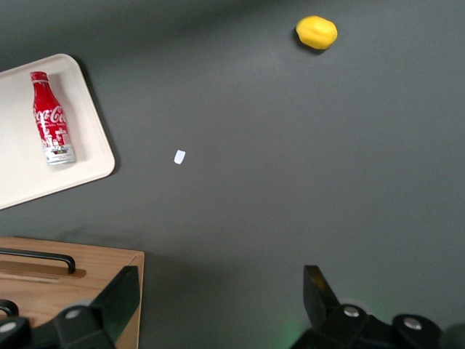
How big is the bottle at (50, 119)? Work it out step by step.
Actual size ≈ 18.9 cm
Opposite edges: (37, 71), (62, 163)
Size in the image = √((62 − 37)² + (163 − 71)²) = 95 px
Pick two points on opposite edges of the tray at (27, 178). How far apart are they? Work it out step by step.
Actual size ≈ 27.5 cm
Opposite edges: (20, 66), (59, 190)
Size in the image = √((59 − 20)² + (190 − 66)²) = 130 px
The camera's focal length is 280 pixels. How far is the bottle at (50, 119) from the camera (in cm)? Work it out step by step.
Depth = focal length × actual size ÷ size in the image = 280 × 18.9 ÷ 95 = 55.7 cm
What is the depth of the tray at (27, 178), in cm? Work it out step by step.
Depth = focal length × actual size ÷ size in the image = 280 × 27.5 ÷ 130 = 59.2 cm
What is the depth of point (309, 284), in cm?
12.5
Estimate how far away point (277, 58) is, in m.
0.597
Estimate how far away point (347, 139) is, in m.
0.626
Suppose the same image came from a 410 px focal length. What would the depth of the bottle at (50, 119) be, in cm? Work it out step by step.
Depth = focal length × actual size ÷ size in the image = 410 × 18.9 ÷ 95 = 81.6 cm
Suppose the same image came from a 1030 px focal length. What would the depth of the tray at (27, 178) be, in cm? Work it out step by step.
Depth = focal length × actual size ÷ size in the image = 1030 × 27.5 ÷ 130 = 217.9 cm
